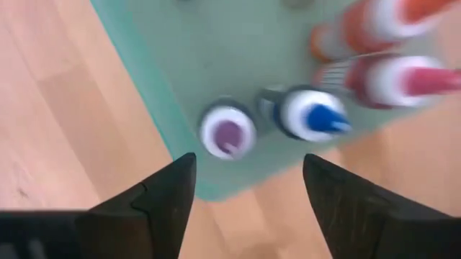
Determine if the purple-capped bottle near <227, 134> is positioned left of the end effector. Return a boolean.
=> true
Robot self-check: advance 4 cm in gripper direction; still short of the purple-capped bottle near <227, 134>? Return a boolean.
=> false
